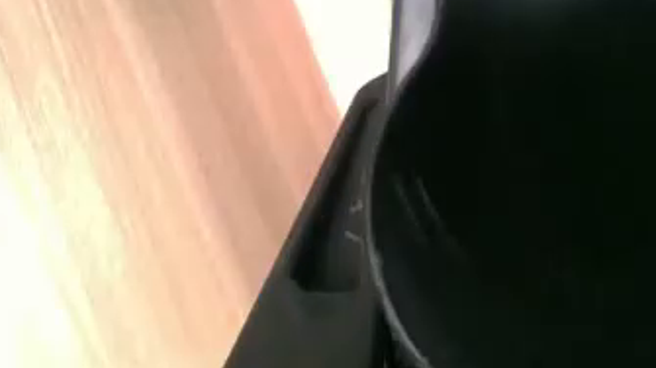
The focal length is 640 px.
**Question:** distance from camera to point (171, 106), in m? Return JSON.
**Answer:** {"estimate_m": 0.550}

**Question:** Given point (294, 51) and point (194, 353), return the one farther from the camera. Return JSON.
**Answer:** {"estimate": "point (294, 51)"}

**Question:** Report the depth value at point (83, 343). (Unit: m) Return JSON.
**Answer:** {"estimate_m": 0.458}

